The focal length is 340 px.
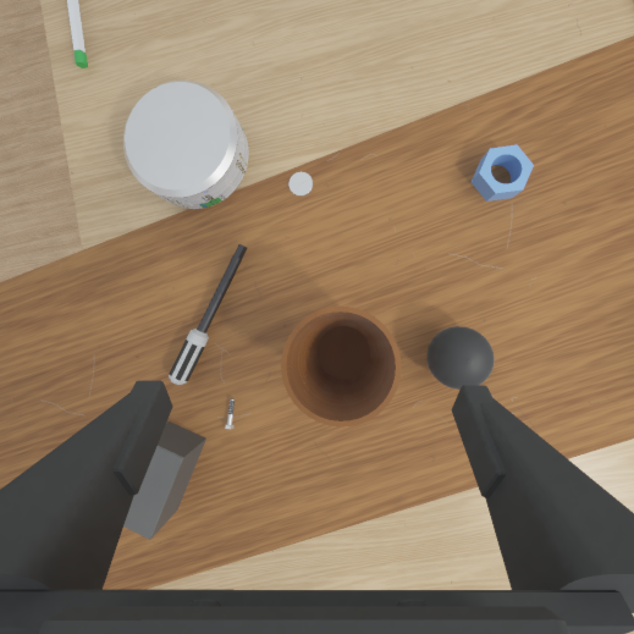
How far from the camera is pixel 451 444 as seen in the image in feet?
0.838

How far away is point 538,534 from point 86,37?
428 millimetres

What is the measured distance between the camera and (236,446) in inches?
10.72

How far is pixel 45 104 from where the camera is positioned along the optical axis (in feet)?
3.639

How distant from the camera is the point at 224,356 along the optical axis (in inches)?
10.75

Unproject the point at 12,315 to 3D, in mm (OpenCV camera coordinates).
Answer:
(-253, -2, 292)

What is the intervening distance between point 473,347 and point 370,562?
18.2 centimetres

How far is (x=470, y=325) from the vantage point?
254 mm

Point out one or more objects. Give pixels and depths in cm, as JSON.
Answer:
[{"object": "can", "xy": [186, 144], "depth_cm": 23.9}, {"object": "coin", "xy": [301, 183], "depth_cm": 26.4}, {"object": "screwdriver", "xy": [200, 334], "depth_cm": 26.2}, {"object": "bolt", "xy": [230, 414], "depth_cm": 26.8}, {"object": "ball", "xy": [459, 357], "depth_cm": 21.4}, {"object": "nut", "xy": [513, 166], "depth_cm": 24.2}]

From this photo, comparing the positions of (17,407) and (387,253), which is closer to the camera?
(387,253)

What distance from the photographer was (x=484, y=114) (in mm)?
252

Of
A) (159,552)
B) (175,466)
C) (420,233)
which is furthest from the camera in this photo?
(159,552)

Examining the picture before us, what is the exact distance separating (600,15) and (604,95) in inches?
2.43

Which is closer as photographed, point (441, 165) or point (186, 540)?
point (441, 165)

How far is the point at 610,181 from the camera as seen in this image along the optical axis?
0.798ft

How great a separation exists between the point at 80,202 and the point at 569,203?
1.262 feet

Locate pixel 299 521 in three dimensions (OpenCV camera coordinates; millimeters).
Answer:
(-13, 155, 267)

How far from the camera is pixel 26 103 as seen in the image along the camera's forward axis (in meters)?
1.116
